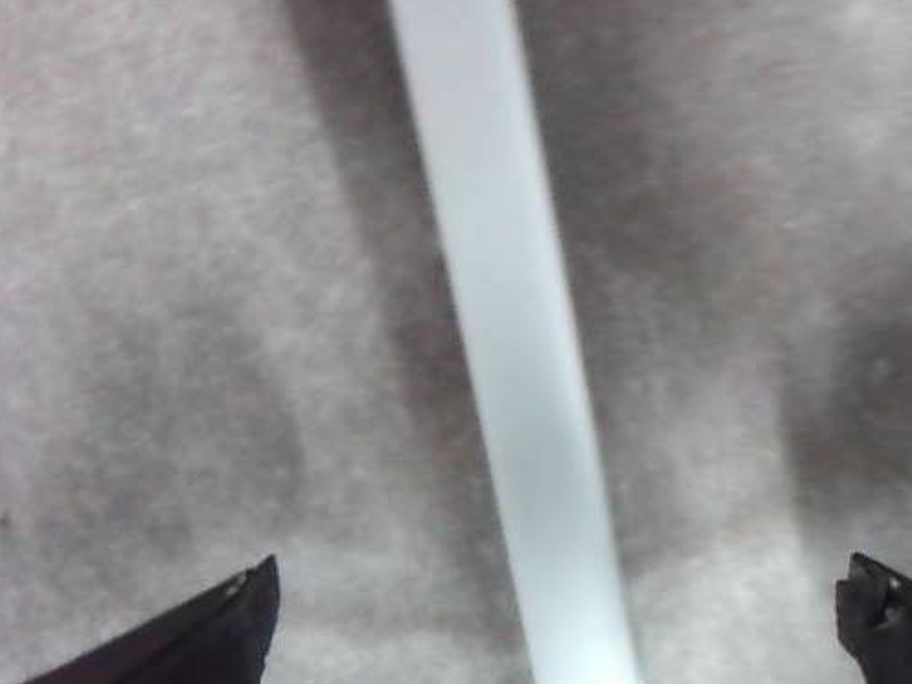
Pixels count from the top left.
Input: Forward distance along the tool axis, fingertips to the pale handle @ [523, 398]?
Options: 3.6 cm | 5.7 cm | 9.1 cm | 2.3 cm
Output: 2.3 cm
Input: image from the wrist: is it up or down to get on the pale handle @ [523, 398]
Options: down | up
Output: up
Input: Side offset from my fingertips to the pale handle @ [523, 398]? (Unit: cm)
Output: 0.7 cm to the left.
